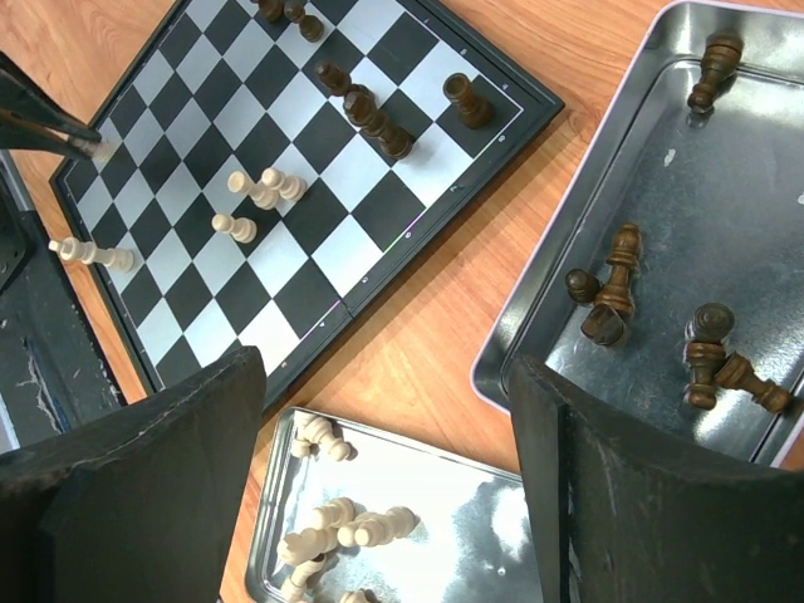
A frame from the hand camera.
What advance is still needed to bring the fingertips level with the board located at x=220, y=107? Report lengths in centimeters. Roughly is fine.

27 cm

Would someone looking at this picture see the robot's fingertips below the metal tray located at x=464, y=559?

Nope

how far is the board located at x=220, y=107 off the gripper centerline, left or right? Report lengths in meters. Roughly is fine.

Left 0.13 m

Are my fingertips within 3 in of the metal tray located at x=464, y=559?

Nope

